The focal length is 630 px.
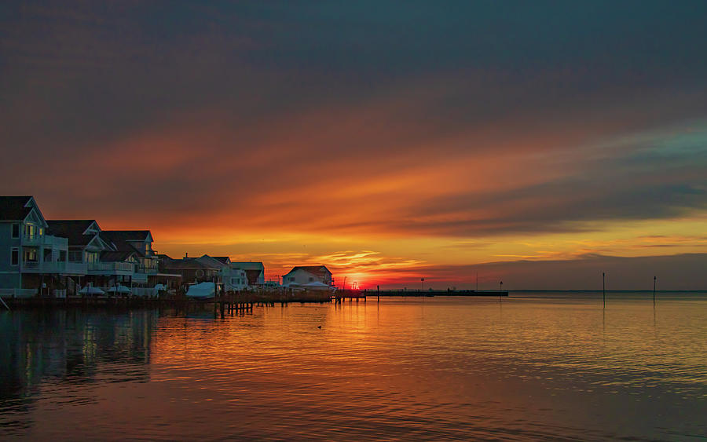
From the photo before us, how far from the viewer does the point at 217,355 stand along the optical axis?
39.0m

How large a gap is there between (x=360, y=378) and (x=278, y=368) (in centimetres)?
508

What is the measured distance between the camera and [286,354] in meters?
40.7

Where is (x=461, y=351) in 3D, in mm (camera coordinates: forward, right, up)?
(44344, 7572, -9142)

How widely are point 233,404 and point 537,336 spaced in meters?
41.2

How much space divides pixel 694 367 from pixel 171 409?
30397 millimetres

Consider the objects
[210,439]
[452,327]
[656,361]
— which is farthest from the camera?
[452,327]

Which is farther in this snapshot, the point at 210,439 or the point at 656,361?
the point at 656,361

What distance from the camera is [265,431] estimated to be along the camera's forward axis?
2005cm

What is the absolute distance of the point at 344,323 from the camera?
77.1 metres

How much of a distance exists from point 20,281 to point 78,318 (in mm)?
17194

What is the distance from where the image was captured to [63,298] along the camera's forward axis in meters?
75.7

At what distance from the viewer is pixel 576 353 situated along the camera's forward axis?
1736 inches

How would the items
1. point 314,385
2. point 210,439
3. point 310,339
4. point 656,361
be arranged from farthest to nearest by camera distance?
point 310,339
point 656,361
point 314,385
point 210,439

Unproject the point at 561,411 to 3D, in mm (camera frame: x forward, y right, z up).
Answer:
(24000, 7884, -7243)

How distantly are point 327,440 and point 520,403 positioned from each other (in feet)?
32.4

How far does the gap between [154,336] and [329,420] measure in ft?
104

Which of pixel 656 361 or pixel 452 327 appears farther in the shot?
pixel 452 327

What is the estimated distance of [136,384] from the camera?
90.7 feet

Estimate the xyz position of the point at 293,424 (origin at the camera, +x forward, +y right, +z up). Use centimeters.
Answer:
(2105, -200, -677)

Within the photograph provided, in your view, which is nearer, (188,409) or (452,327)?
(188,409)

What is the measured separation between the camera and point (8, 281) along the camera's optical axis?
78.5 m

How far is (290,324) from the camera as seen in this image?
71750 mm
